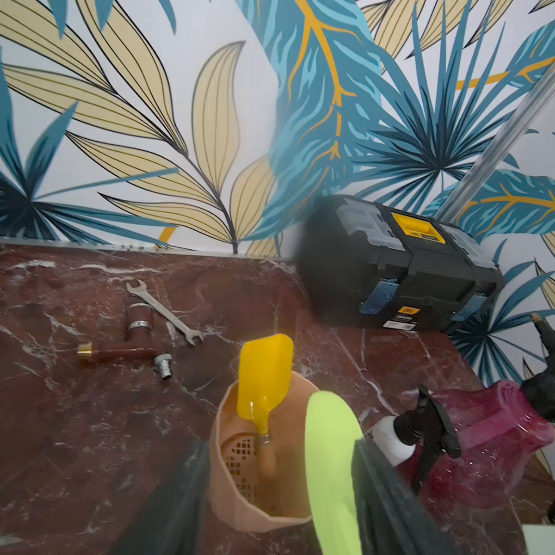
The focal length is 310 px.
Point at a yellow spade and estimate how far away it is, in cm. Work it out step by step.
Pixel: (266, 355)
Edges: (257, 460), (268, 337)
Apparent size = sqrt((268 - 257)**2 + (460 - 337)**2) = 123 px
Real size ~ 13.0 cm
Depth = focal length * real size / apparent size = 310 * 13.0 / 123 = 32.8 cm
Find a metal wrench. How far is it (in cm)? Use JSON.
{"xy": [192, 334], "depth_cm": 48.1}
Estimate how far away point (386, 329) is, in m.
0.687
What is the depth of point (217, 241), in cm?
65.1
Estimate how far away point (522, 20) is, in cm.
55.5
